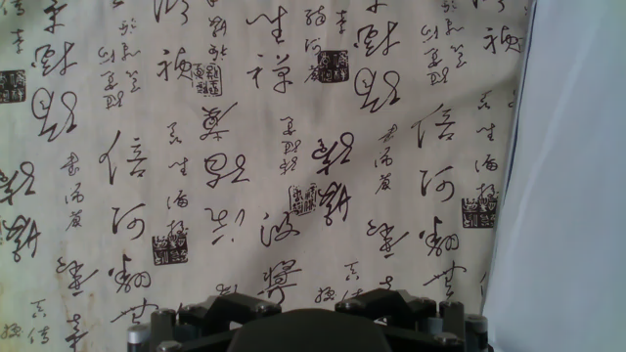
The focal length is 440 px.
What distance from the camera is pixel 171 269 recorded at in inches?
16.05

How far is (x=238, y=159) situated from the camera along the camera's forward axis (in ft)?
1.33

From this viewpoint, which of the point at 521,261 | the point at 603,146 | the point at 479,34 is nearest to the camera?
the point at 603,146

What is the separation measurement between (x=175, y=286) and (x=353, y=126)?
0.22 m

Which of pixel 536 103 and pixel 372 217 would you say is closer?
pixel 536 103

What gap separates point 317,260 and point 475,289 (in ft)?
0.49

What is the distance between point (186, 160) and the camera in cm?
40.7

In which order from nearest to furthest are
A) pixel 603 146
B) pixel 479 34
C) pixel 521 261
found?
pixel 603 146 → pixel 521 261 → pixel 479 34

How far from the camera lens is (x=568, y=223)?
281mm

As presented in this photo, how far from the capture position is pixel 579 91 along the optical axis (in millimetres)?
285

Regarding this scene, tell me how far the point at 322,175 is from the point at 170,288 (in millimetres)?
174

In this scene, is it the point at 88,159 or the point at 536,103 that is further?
the point at 88,159

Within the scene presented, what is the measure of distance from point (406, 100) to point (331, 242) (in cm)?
14.9

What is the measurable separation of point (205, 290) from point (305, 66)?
0.23 meters

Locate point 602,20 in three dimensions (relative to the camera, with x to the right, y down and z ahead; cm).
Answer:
(17.4, -9.3, 27.0)

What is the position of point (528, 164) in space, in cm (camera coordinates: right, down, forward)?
(16.1, -0.5, 33.6)

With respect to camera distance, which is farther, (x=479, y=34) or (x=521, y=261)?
(x=479, y=34)

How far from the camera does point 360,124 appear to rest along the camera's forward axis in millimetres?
402

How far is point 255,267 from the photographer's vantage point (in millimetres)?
406

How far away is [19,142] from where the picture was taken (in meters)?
0.41

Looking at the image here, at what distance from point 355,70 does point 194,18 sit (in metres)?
0.16

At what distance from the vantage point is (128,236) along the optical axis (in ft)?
1.34

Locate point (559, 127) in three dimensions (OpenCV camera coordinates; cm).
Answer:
(16.6, -3.0, 30.3)
